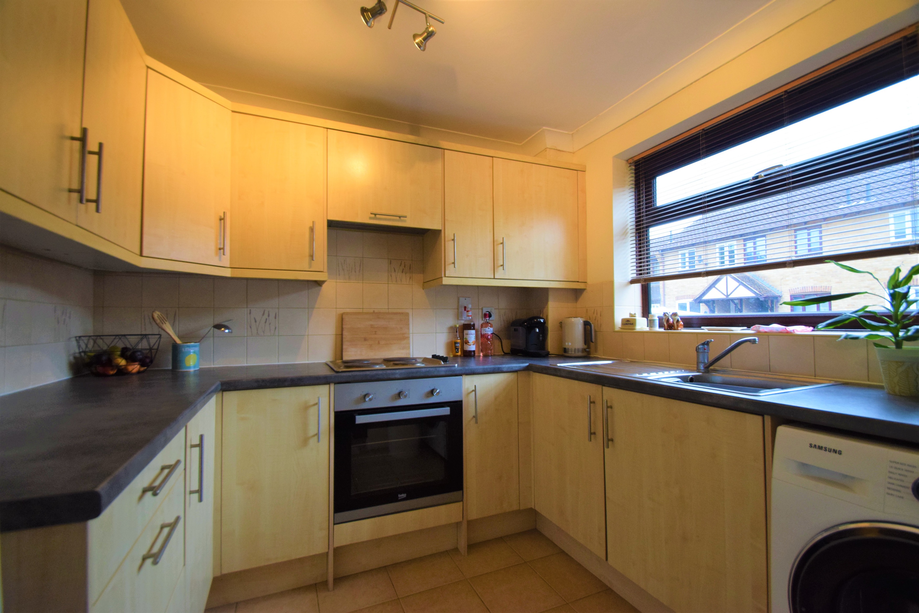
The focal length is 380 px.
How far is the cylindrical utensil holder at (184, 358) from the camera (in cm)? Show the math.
Edges: (185, 343), (185, 370)
Physical span ≈ 13.7 cm
Apparent span = 370 - 343 = 27 px
Distance = focal length * physical span / apparent span = 380 * 13.7 / 27 = 192.8 cm
